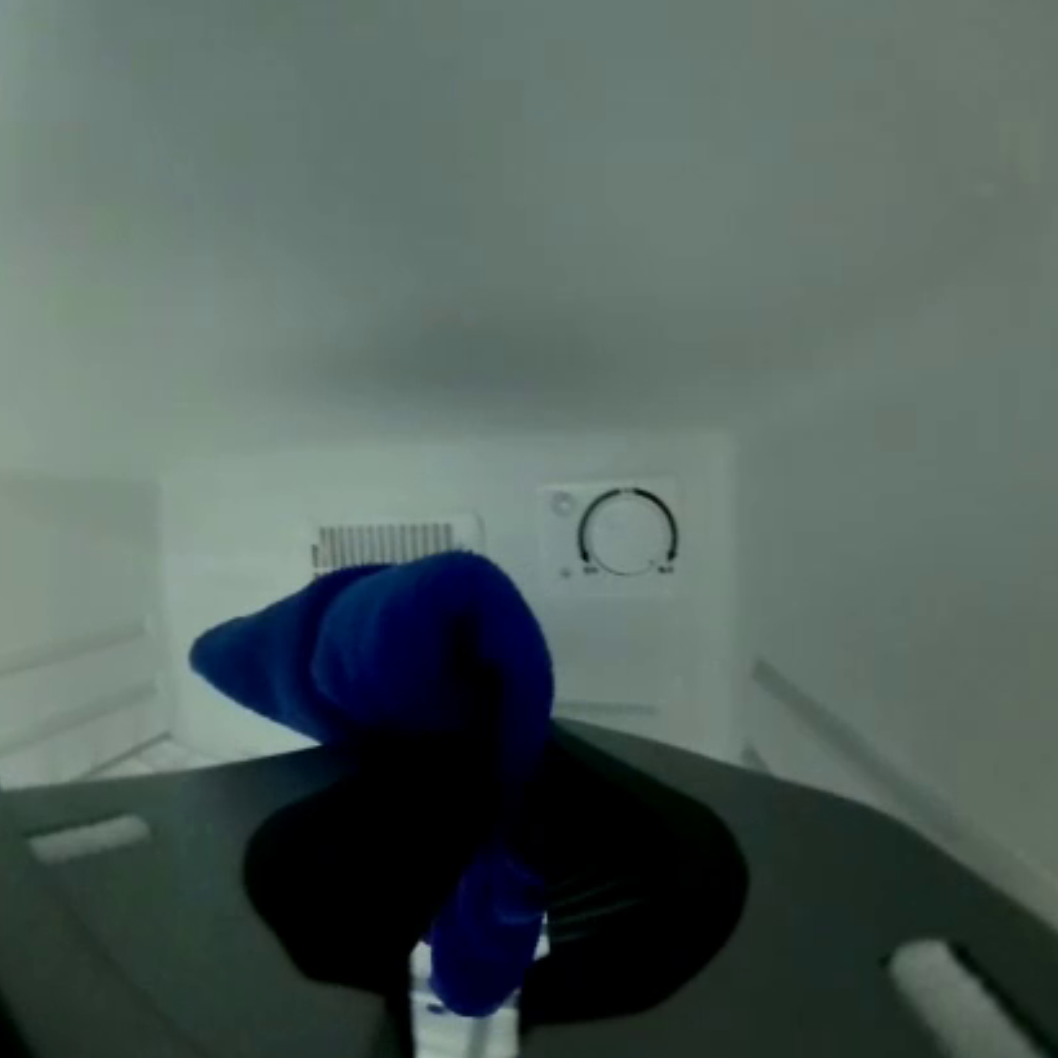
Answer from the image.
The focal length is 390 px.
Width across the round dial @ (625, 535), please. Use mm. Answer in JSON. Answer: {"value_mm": 43}
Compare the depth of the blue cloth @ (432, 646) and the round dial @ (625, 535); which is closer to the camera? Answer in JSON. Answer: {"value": "blue cloth"}
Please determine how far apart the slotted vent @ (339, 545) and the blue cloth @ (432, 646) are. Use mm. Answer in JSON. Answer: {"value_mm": 143}
